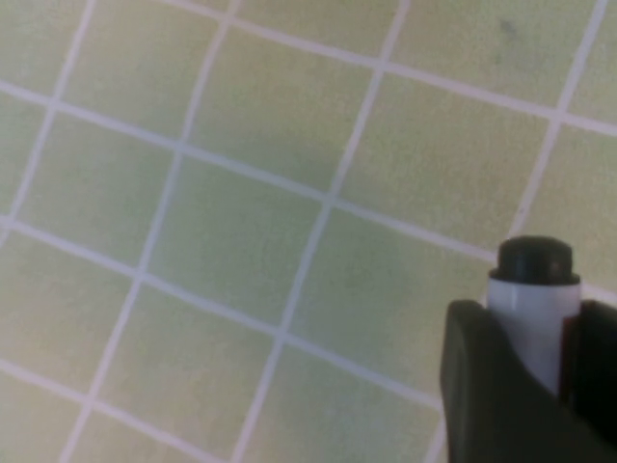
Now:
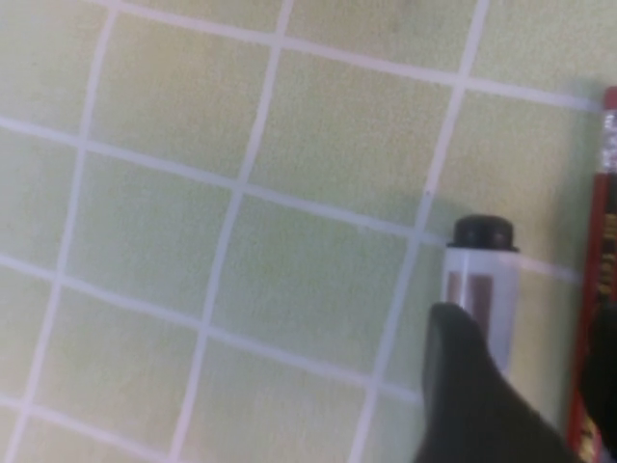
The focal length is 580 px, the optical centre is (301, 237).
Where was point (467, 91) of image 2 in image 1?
[563, 125]
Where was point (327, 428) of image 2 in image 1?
[397, 447]
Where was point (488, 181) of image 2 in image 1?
[581, 214]
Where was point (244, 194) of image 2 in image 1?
[333, 207]
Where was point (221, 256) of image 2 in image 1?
[303, 265]
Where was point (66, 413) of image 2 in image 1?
[131, 408]
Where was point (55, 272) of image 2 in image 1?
[137, 268]
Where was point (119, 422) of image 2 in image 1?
[184, 422]
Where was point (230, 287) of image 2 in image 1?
[310, 297]
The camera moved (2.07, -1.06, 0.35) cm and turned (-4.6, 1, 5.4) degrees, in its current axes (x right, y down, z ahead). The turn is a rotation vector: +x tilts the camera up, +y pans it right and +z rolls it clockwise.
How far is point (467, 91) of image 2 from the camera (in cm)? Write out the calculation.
In image 1: (563, 125)
Lens distortion: small
Corrected for the turn = (563, 125) rotated by (4.6, -1, -5.4) degrees = (542, 53)
Disparity in x = 542 - 467 = 75 px
Pixels from centre = 542 - 301 = 241 px
Depth = (focal length * move right - pixels from centre * move ahead) / disparity = (580 * 2.07 - 241 * 0.35) / 75 = (1200.6 - 84.35) / 75 = 1116.25 / 75 = 14.9 cm
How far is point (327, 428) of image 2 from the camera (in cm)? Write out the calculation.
In image 1: (397, 447)
Lens distortion: small
Corrected for the turn = (397, 447) rotated by (4.6, -1, -5.4) degrees = (401, 386)
Disparity in x = 401 - 327 = 74 px
Pixels from centre = 401 - 301 = 100 px
Depth = (focal length * move right - pixels from centre * move ahead) / disparity = (580 * 2.07 - 100 * 0.35) / 74 = (1200.6 - 35) / 74 = 1165.6 / 74 = 15.8 cm
